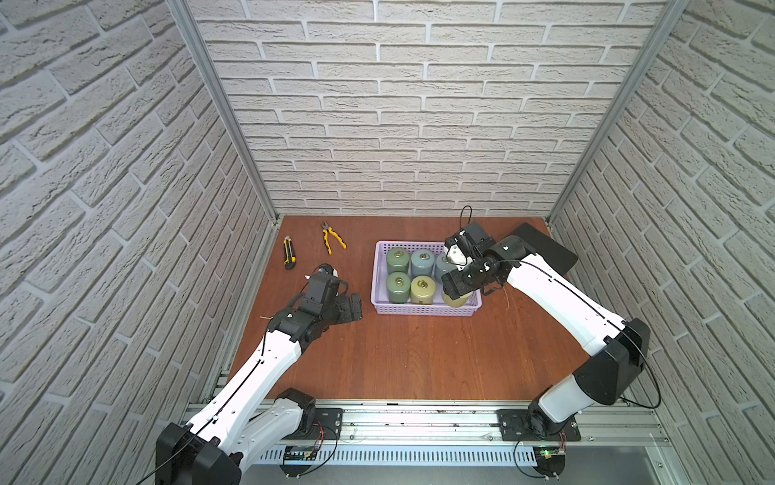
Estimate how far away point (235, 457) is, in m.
0.45
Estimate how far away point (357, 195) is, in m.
1.18
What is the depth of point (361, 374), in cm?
84.0
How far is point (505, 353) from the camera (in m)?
0.88
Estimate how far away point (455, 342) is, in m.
0.90
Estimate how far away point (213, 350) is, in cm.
88.9
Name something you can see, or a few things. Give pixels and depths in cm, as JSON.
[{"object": "yellow black pliers", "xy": [327, 229], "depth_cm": 116.3}, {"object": "yellow black utility knife", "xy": [290, 260], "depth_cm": 106.8}]
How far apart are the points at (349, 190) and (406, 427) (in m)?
0.83
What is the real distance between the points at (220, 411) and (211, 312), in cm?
53.7
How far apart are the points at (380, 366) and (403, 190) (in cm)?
65.8
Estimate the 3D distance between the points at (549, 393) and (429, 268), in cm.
48.2
